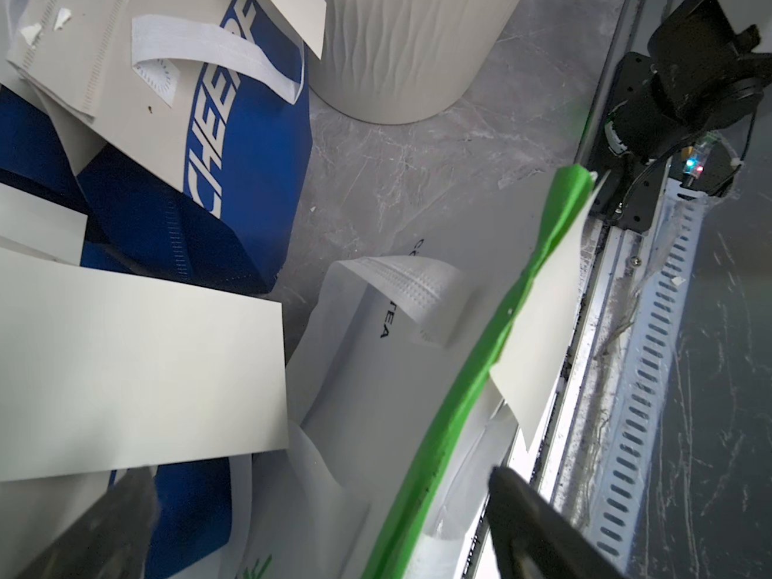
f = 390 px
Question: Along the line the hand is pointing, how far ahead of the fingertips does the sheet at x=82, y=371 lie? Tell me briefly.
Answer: Approx. 5 cm.

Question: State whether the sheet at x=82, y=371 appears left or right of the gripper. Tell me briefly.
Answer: Looks like left.

